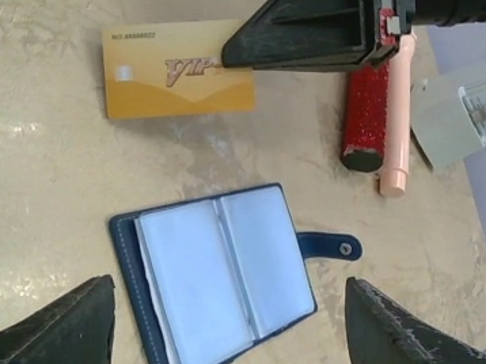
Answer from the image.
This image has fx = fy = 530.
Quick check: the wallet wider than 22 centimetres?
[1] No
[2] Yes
1
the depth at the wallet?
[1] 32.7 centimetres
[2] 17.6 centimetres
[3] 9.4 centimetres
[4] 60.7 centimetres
1
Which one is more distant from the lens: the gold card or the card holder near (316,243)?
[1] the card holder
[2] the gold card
1
